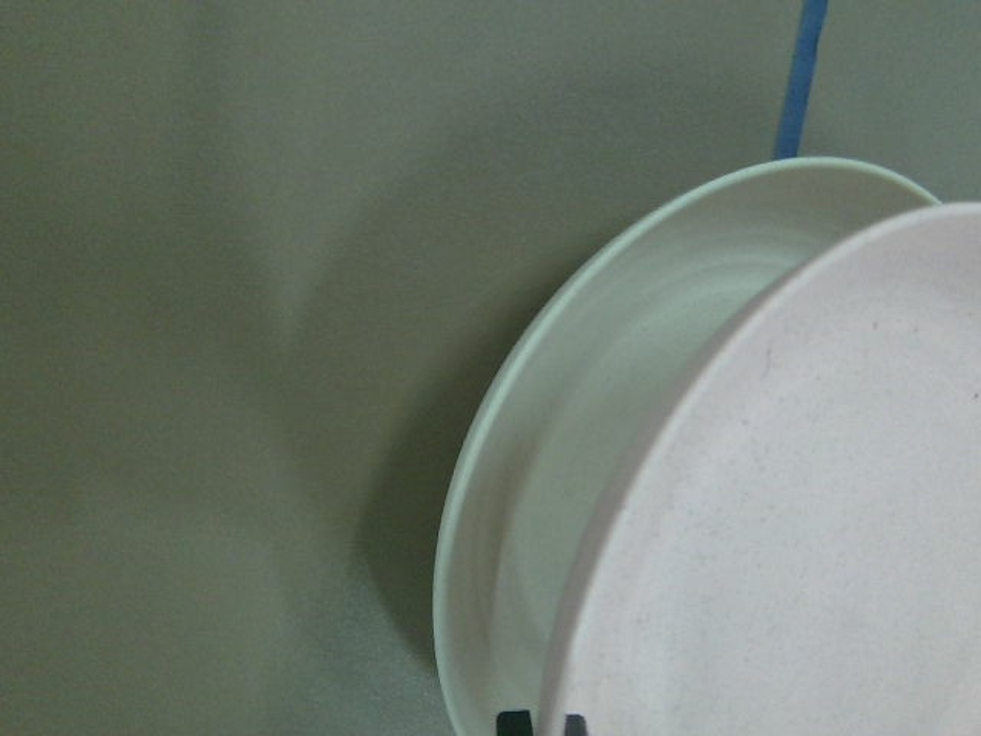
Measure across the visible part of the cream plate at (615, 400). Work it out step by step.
Real size ≈ 16.5 cm
Opposite edges: (435, 650), (814, 158)
Size in the image = √((814 - 435)² + (650 - 158)²) = 621 px
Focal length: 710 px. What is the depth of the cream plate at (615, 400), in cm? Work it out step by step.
Depth = focal length × real size / size in the image = 710 × 16.5 / 621 = 18.9 cm
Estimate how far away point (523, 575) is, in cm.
20.4
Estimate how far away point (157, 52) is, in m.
0.15
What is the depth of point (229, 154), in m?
0.16
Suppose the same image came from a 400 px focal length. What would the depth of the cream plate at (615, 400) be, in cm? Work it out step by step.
Depth = focal length × real size / size in the image = 400 × 16.5 / 621 = 10.6 cm
